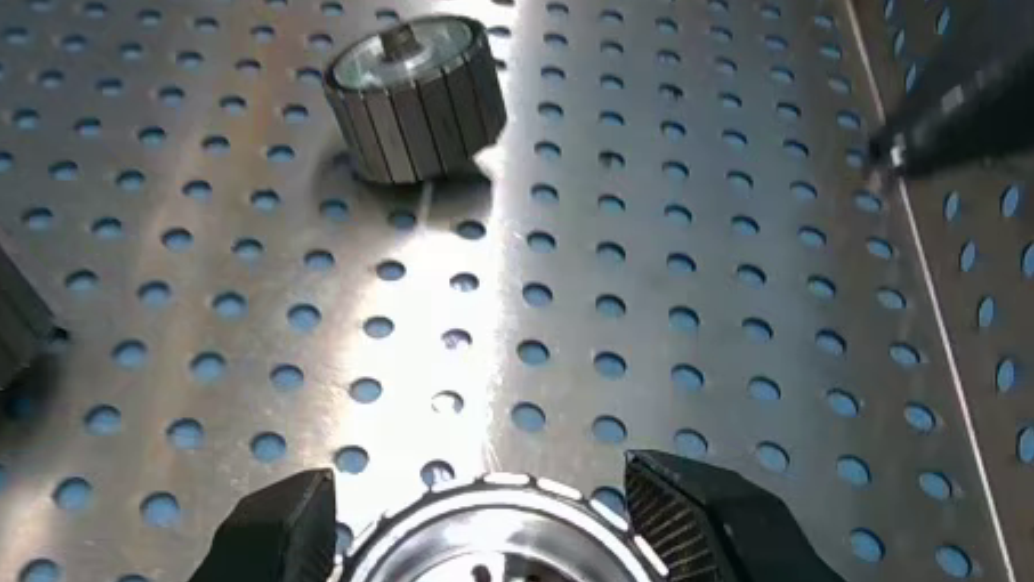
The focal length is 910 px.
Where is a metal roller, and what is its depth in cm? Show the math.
Pixel: (412, 90)
Opposite edges: (341, 125), (495, 74)
Size in the image = √((495 − 341)² + (125 − 74)²) = 162 px
Physical size ≈ 3.8 cm
Depth = focal length × physical size / size in the image = 910 × 3.8 / 162 = 21.3 cm
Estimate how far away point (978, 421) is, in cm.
19.1
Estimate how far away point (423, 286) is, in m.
0.20
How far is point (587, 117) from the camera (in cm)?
24.3
